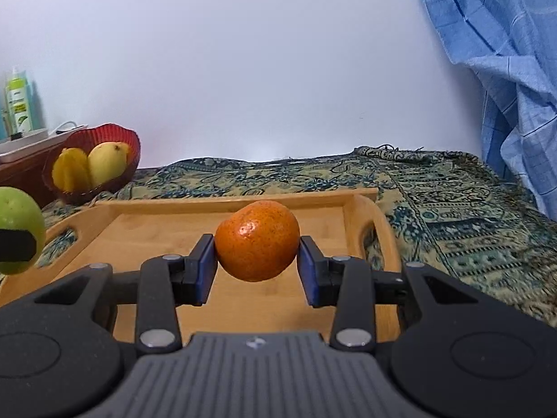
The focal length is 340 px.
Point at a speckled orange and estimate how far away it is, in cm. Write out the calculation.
Position in the image: (257, 242)
Endpoints: (220, 263), (297, 221)
Size in the image = √((297 − 220)² + (263 − 221)²) = 88 px
Real size ≈ 3.6 cm
Distance from the camera = focal length × real size ÷ size in the image = 340 × 3.6 ÷ 88 = 13.9 cm
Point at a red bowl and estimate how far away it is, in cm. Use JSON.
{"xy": [86, 140], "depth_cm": 70.8}
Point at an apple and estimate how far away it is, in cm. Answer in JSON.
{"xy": [4, 207], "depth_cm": 16.6}
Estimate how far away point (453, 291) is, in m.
0.072
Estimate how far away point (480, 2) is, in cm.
54.4
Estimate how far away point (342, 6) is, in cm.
66.0
